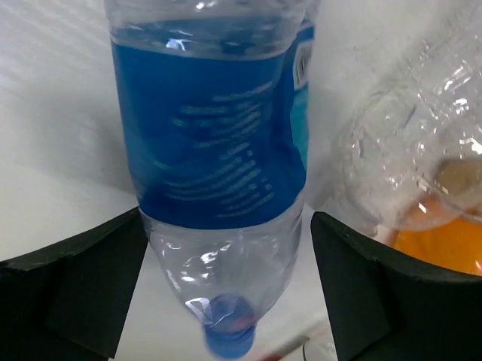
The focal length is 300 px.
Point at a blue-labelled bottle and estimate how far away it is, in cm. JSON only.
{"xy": [212, 71], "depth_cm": 10.2}
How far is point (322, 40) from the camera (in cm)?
13.1
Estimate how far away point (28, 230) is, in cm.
15.4
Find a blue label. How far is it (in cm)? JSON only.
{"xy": [216, 147], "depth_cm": 11.1}
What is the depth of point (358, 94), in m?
0.149
